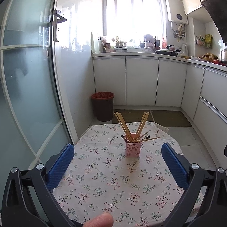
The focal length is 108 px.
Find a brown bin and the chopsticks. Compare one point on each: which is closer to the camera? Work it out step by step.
Brown bin: at (103, 106), depth ≈ 118.5 cm
Chopsticks: at (142, 124), depth ≈ 51.1 cm
Depths: 51.1 < 118.5
Closer: chopsticks
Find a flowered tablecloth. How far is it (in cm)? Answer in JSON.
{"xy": [100, 174], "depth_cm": 42.8}
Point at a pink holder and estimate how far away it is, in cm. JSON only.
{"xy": [132, 149], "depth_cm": 49.4}
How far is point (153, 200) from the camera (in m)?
0.304
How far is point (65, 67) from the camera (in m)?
0.649
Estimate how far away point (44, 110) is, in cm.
37.3
